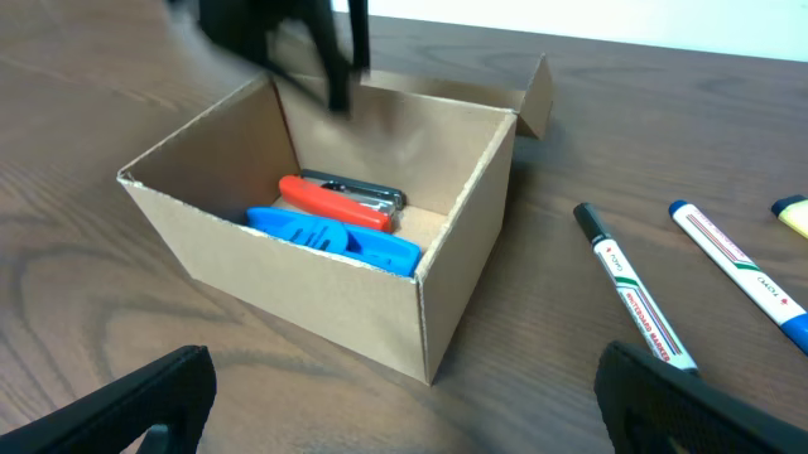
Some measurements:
- measured fingertip distance to the yellow highlighter: 0.332 m
- lens-to-box at (422,144) distance: 0.281 m
- the box at (422,144) left or right of hand: right
